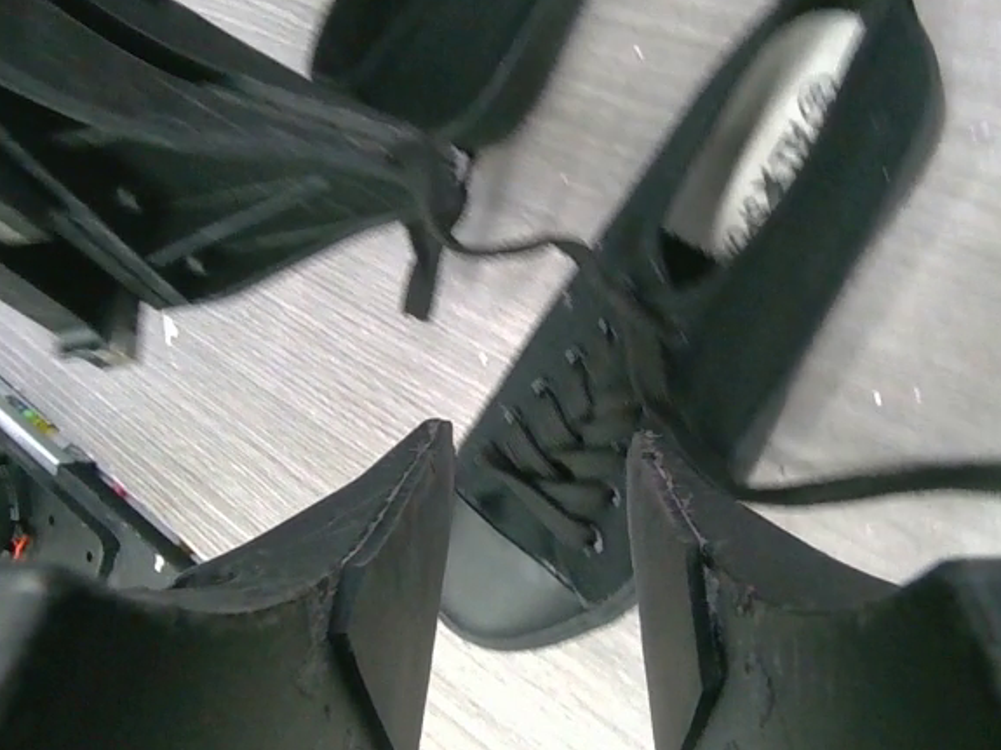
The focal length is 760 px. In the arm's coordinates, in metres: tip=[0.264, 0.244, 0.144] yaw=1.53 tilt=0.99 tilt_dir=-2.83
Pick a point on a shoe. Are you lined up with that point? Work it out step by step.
Shoe: at (725, 209)
Going straight down, the gripper lands at: (716, 408)
Gap right in the image ≈ 0.013 m
Gap up in the image ≈ 0.062 m
Image right, in the arm's axes = (cos(yaw), sin(yaw)) = (cos(1.53), sin(1.53)) = (0.041, 0.999)
Image up, in the arm's axes = (-sin(yaw), cos(yaw)) = (-0.999, 0.041)
Move = gap right × image right + gap up × image up = 0.013 × (0.041, 0.999) + 0.062 × (-0.999, 0.041) = (-0.061, 0.016) m
New position = tip + move = (0.264, 0.244) + (-0.061, 0.016) = (0.203, 0.260) m
Distance to move = √((-0.061)² + 0.016²) = 0.063 m
Lined up (within 0.02 m)? 0.063 ≥ 0.02, so no
